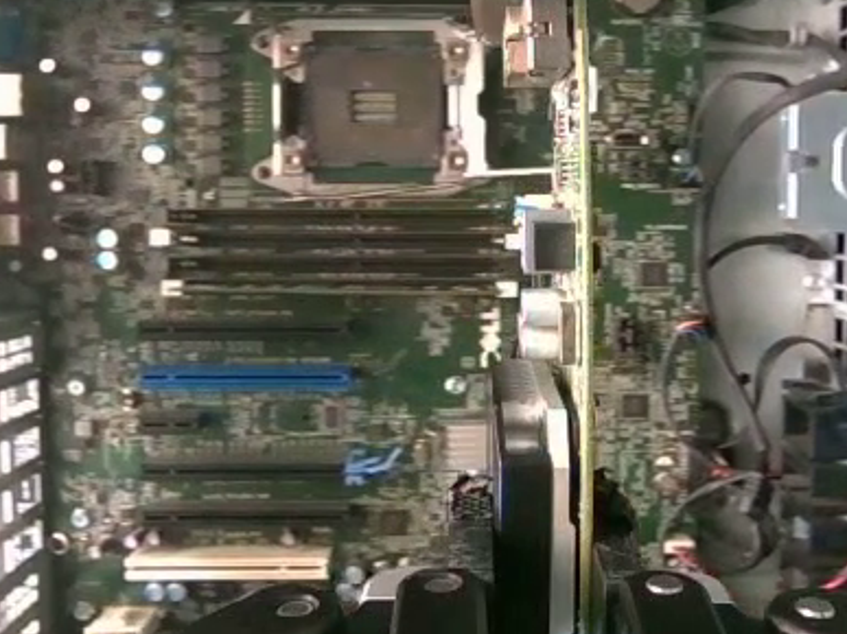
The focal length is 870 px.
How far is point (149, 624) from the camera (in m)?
0.37
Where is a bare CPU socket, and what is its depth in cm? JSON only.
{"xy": [368, 103], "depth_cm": 37.0}
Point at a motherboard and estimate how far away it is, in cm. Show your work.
Location: (351, 276)
Opposite edges: (22, 262), (688, 262)
Size in pixels = 688 − 22 = 666 px
Actual size ≈ 28.7 cm
Depth = focal length × actual size / size in pixels = 870 × 28.7 / 666 = 37.5 cm
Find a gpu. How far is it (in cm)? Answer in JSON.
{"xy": [567, 381], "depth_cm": 14.6}
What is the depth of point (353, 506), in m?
0.38
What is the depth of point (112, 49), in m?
0.37
